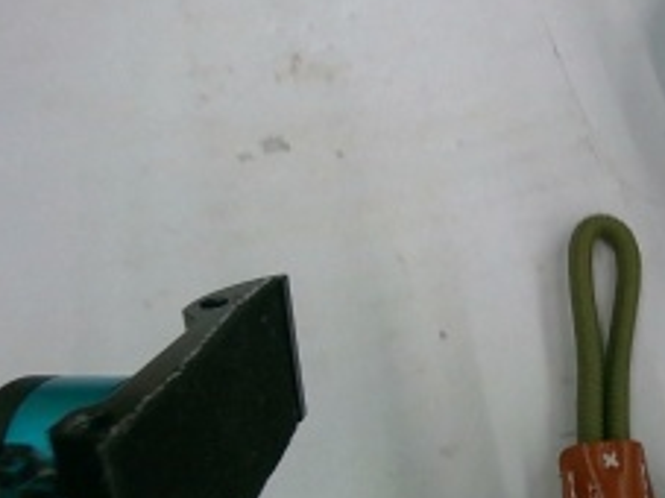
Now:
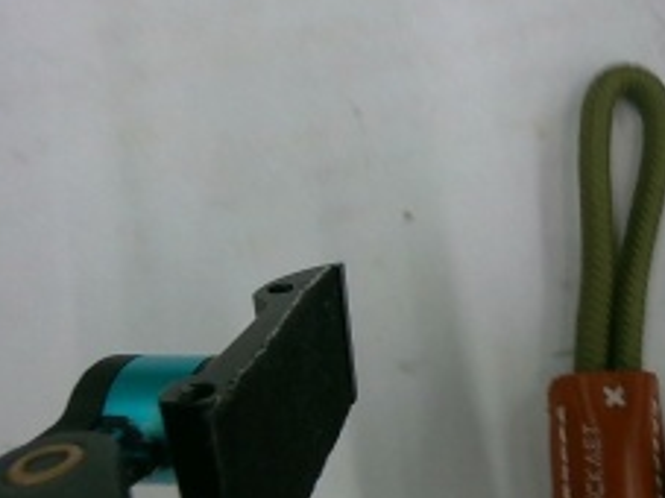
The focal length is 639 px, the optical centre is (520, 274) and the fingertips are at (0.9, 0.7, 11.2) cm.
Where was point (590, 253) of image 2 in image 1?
[583, 353]
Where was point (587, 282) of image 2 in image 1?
[583, 376]
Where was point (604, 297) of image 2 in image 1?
[597, 386]
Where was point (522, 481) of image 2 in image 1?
out of view
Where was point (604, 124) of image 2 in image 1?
[587, 257]
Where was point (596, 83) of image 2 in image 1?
[578, 228]
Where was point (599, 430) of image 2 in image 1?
[601, 486]
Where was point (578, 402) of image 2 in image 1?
[583, 466]
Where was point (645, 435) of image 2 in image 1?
[637, 491]
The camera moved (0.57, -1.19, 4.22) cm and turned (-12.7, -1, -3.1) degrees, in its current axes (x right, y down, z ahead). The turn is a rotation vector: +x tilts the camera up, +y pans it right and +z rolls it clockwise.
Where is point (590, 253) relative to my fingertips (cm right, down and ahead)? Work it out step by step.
In image 1: (583, 353)
Lens distortion: small
Without the rotation = (583, 353) rotated by (12.7, 1, 3.1) degrees = (594, 214)
Shift in y = 214 - 253 = -39 px
Pixels from centre = 214 - 274 = -60 px
Depth = (focal length · move down - pixels from centre · move ahead) / shift = (639 · (-1.19) - (-60) · 4.22) / (-39) = (-760.41 - (-253.2)) / (-39) = -507.21 / (-39) = 13.0 cm
Right of the camera = (x - centre x) · depth / focal length = (590 - 520) · 13.0 / 639 = 1.4 cm
Down from the camera = (y - centre y) · depth / focal length = (253 - 274) · 13.0 / 639 = -0.4 cm
Offset = (right, down, depth) - fingertips = (1.4, -0.4, 13.0) - (0.9, 0.7, 11.2) = (0.5, -1.1, 1.8) cm
Between the fingers? no
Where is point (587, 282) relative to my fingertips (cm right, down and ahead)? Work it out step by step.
In image 1: (583, 376)
Lens distortion: small
Without the rotation = (583, 376) rotated by (12.7, 1, 3.1) degrees = (592, 237)
Shift in y = 237 - 282 = -45 px
Pixels from centre = 237 - 274 = -37 px
Depth = (focal length · move down - pixels from centre · move ahead) / shift = (639 · (-1.19) - (-37) · 4.22) / (-45) = (-760.41 - (-156.14)) / (-45) = -604.27 / (-45) = 13.4 cm
Right of the camera = (x - centre x) · depth / focal length = (587 - 520) · 13.4 / 639 = 1.4 cm
Down from the camera = (y - centre y) · depth / focal length = (282 - 274) · 13.4 / 639 = 0.2 cm
Offset = (right, down, depth) - fingertips = (1.4, 0.2, 13.4) - (0.9, 0.7, 11.2) = (0.5, -0.5, 2.2) cm
Between the fingers? no
